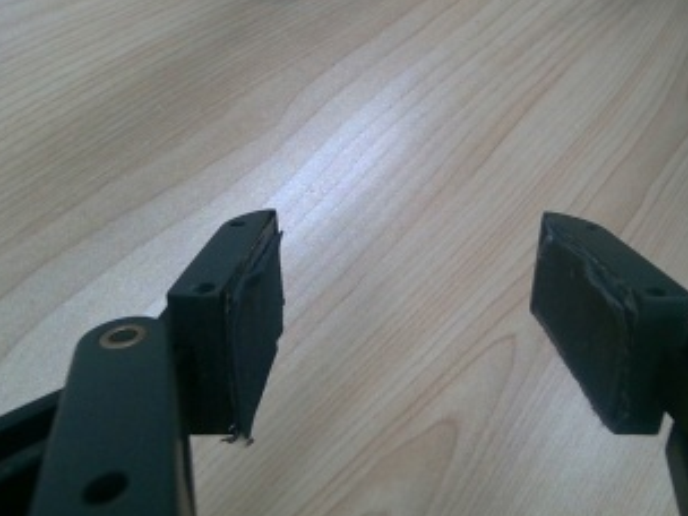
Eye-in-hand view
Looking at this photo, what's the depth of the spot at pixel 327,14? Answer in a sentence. The camera sees the spot at pixel 327,14 at a depth of 22.1cm.
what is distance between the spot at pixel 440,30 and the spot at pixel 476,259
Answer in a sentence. The vector from the spot at pixel 440,30 to the spot at pixel 476,259 has a length of 11.7cm.
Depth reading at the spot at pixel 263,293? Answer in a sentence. The spot at pixel 263,293 lies at roughly 9.7cm from the camera.
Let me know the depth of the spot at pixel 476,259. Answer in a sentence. Looking through the camera, the spot at pixel 476,259 is about 18.9cm away.
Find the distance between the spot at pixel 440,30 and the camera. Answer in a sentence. The spot at pixel 440,30 sits 23.1cm from the camera.
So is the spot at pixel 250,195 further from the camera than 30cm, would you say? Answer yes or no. No.
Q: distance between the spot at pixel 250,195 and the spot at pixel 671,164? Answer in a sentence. The spot at pixel 250,195 and the spot at pixel 671,164 sit about 19.9cm from each other.
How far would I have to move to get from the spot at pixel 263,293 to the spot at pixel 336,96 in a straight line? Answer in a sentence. The distance of the spot at pixel 263,293 from the spot at pixel 336,96 is about 13.2cm.
